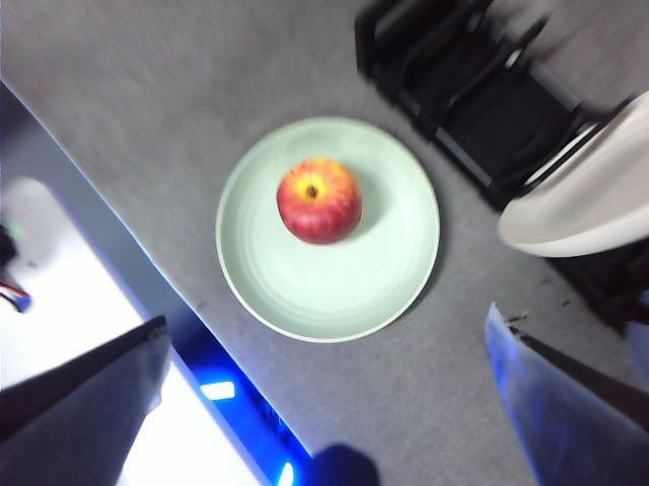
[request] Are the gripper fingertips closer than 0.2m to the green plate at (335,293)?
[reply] No.
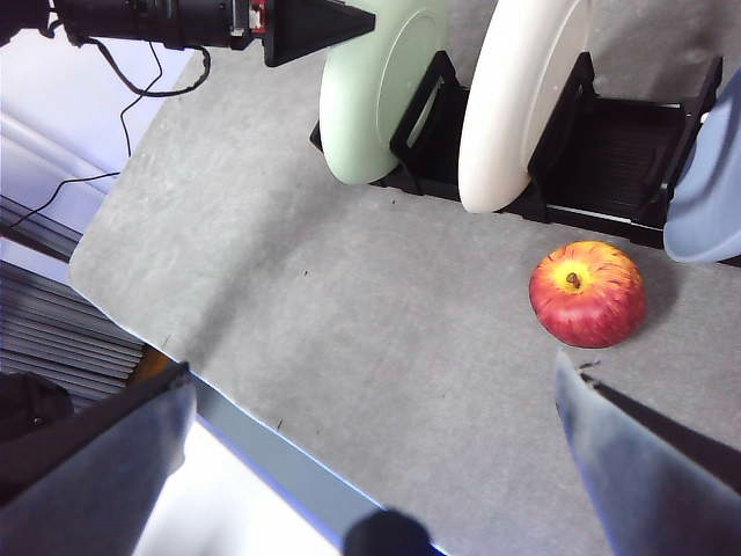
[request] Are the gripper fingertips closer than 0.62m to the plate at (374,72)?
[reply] Yes.
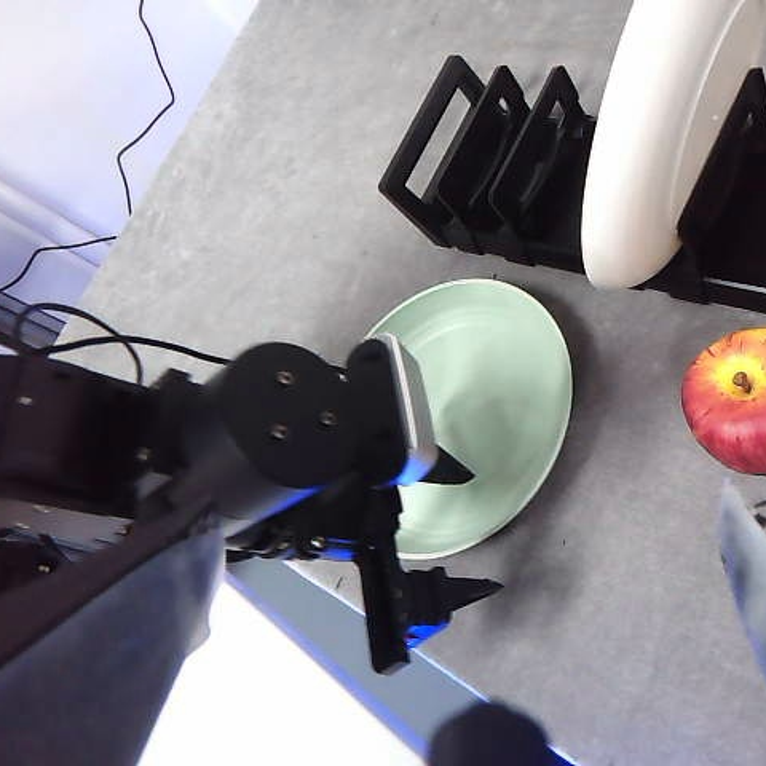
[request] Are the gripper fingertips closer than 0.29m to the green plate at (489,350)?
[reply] No.
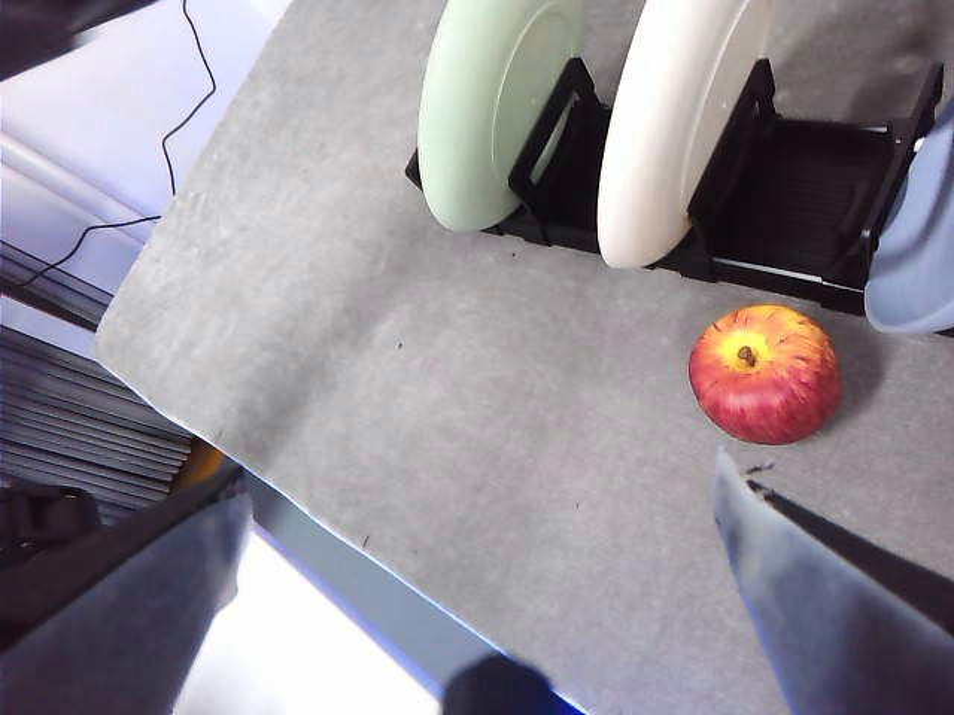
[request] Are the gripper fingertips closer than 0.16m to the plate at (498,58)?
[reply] No.
